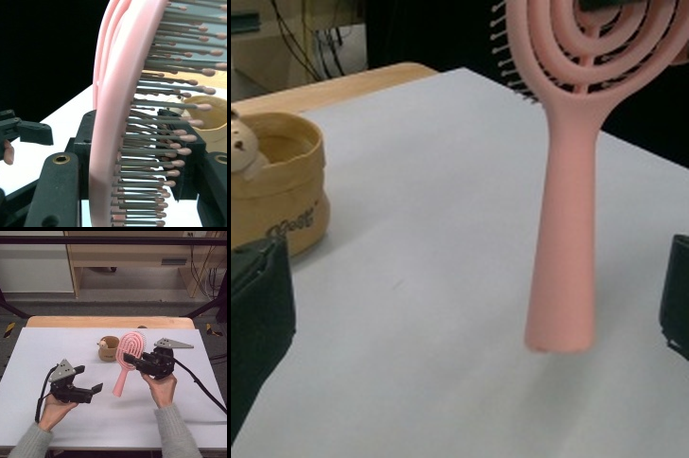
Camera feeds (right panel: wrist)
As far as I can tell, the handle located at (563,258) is 170mm from the camera.
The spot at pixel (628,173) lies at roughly 459mm from the camera.
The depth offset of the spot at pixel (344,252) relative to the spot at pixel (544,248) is 121mm.
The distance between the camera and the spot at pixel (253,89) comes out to 1780mm.
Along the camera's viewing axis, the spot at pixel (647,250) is 360mm out.
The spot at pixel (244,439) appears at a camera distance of 190mm.
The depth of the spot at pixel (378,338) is 247mm.
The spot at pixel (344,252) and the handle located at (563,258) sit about 177mm from each other.
